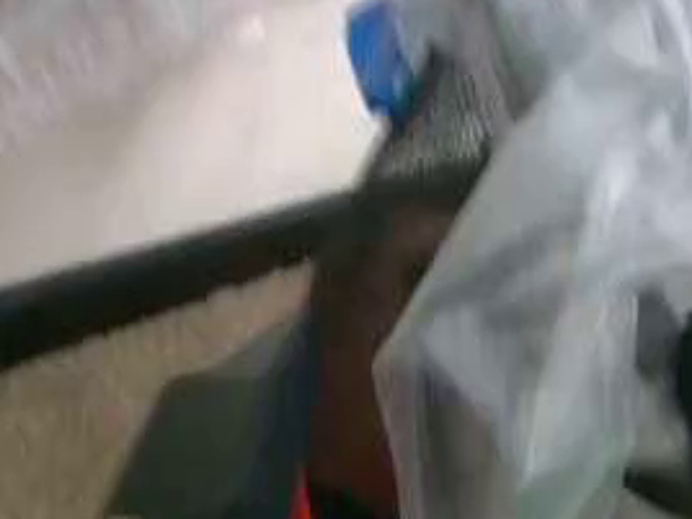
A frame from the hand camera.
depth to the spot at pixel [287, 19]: 0.514 m
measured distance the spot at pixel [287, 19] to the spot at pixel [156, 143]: 0.095 m
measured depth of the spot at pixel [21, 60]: 0.338 m
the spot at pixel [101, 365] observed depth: 0.552 m
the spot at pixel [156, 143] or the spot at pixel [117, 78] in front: the spot at pixel [117, 78]
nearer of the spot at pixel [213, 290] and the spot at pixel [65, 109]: the spot at pixel [65, 109]
